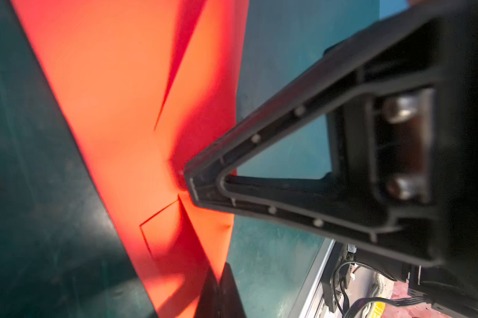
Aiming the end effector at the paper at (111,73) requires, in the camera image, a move up.
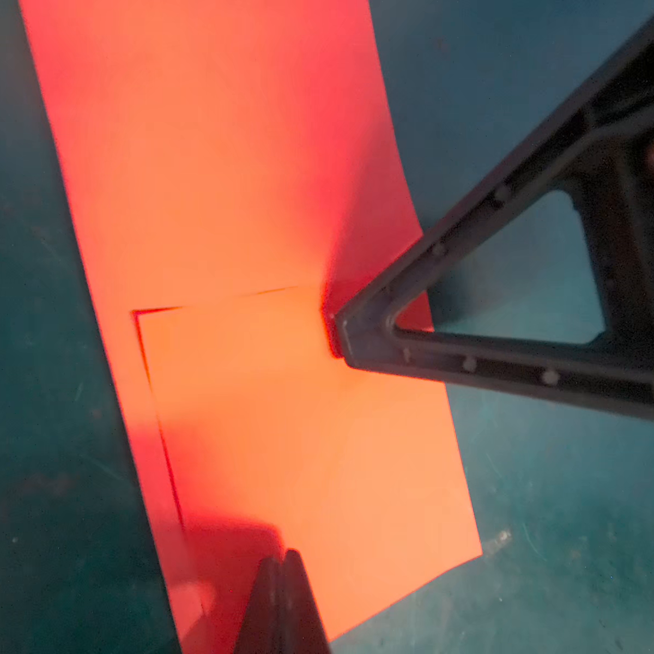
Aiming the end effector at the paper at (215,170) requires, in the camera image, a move up.
